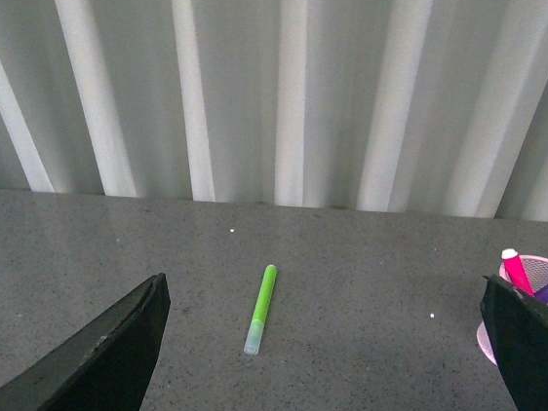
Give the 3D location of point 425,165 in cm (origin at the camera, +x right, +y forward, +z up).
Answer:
(26.1, 66.0, 6.9)

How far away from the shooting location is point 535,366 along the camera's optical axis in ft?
0.259

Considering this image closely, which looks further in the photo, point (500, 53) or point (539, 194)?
point (539, 194)

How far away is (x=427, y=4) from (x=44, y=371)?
55.3 centimetres

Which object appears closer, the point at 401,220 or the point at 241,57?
the point at 241,57

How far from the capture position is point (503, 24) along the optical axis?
0.518 meters

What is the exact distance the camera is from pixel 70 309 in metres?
0.466

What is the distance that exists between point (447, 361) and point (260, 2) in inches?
20.36

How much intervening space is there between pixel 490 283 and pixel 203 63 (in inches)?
20.65

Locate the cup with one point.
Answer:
(484, 339)

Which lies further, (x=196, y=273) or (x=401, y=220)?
(x=401, y=220)

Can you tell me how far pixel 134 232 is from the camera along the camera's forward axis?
0.606 meters

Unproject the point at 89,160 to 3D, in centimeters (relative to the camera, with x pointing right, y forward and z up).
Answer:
(-33.2, 70.8, 8.1)

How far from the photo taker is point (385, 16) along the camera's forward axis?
0.524 metres

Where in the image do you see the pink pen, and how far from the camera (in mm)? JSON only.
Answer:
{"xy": [516, 271], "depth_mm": 367}

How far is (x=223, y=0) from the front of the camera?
1.731ft

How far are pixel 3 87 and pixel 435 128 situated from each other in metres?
0.668

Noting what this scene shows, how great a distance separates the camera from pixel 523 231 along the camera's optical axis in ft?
2.075

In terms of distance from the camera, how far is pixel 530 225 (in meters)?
0.648
